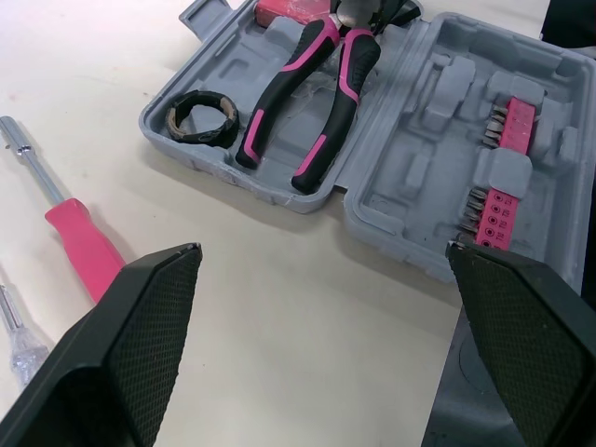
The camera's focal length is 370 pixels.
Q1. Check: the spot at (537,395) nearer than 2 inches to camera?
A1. no

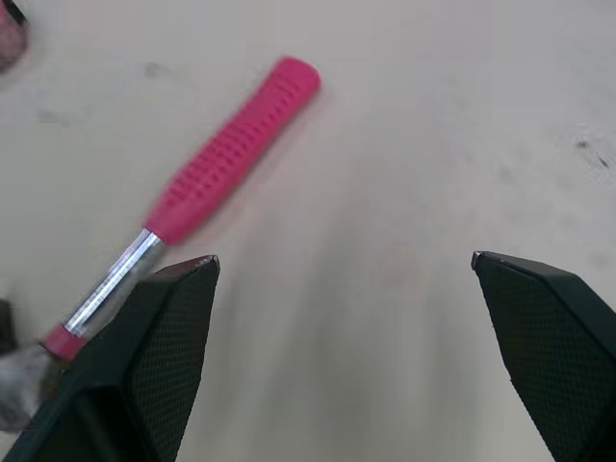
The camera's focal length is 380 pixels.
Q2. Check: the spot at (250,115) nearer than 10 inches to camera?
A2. yes

